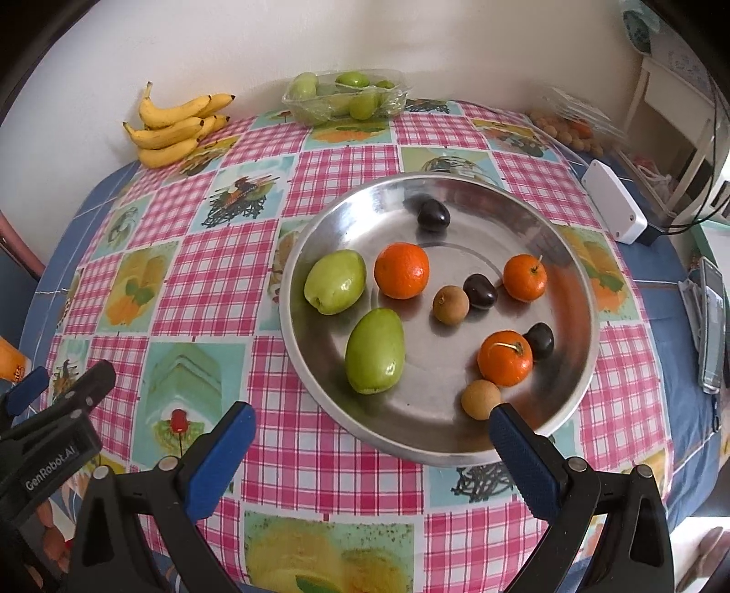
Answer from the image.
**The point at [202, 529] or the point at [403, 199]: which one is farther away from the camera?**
The point at [403, 199], I'd say.

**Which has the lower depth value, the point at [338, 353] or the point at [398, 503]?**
Closer: the point at [398, 503]

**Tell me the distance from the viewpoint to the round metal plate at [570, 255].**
Its depth is about 181 millimetres.

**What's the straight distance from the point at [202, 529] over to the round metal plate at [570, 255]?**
Roughly 352 millimetres.

